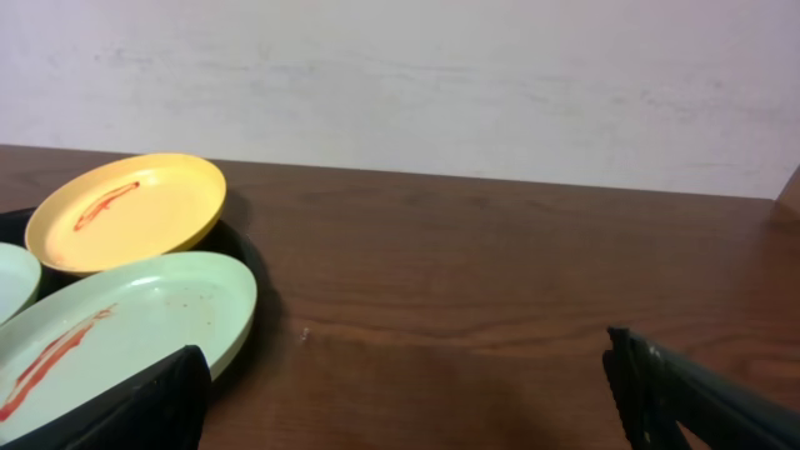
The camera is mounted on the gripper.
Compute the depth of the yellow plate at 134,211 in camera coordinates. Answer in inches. 16.7
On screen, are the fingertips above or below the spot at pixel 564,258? below
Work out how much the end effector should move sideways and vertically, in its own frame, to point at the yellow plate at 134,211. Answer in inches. left: 11.0, down: 3.7
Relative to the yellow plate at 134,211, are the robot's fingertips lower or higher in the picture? lower
